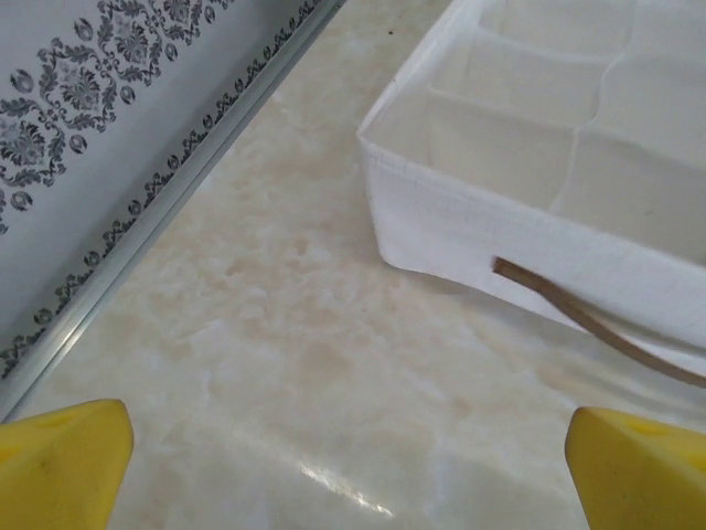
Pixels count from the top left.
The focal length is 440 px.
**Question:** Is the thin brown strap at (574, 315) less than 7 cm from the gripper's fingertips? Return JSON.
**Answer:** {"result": false}

